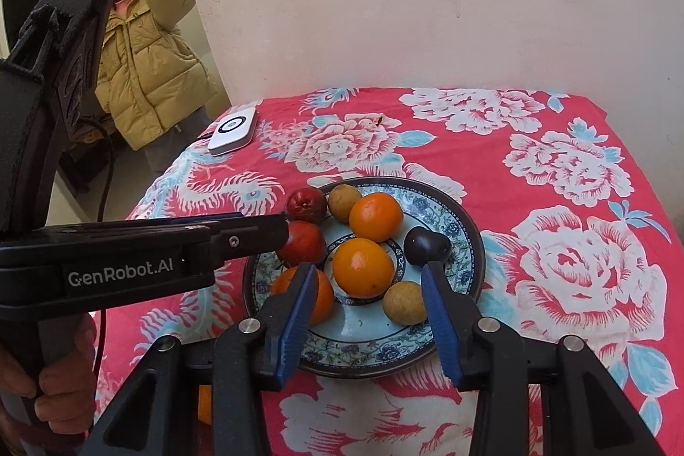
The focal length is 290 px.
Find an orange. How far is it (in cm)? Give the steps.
Position in the image: (377, 214)
Endpoints: (351, 209), (402, 222)
Size in the image = √((402 − 351)² + (222 − 209)²) = 53 px
Actual size ≈ 3.2 cm
Depth = focal length × actual size / size in the image = 290 × 3.2 / 53 = 17.5 cm
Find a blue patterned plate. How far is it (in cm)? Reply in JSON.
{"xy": [356, 344], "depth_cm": 13.9}
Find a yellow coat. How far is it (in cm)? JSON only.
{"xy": [151, 79], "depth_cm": 63.0}
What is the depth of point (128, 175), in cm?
161.5
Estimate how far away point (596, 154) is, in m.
0.226
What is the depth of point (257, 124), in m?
0.371
